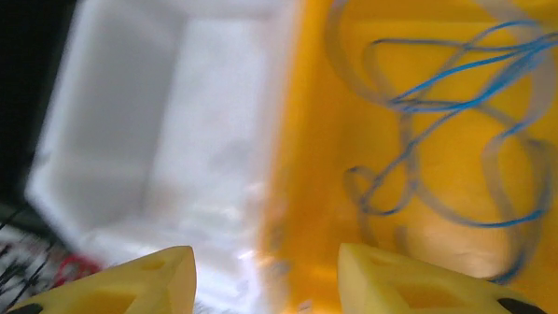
Of two statements, 'the white bin near <185, 105> is left of the centre' and 'the white bin near <185, 105> is right of the centre', which is false, the second or the first? The second.
If only the left half of the picture were kept, would the part of the white bin near <185, 105> be cropped out? No.
